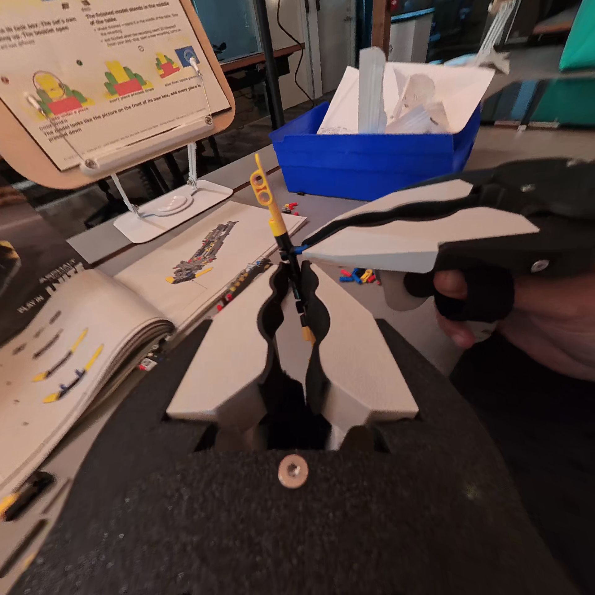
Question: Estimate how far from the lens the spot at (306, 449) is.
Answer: 18.4 centimetres from the camera.

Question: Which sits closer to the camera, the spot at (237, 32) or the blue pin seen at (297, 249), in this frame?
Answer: The closer one is the blue pin seen at (297, 249).

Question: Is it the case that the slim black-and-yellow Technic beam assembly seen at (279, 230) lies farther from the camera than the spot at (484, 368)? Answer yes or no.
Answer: no

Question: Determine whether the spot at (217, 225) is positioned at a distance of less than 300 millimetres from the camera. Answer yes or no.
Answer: no

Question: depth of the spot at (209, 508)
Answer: I'd estimate 4.5 centimetres.

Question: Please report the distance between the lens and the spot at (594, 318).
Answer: About 11.6 centimetres.

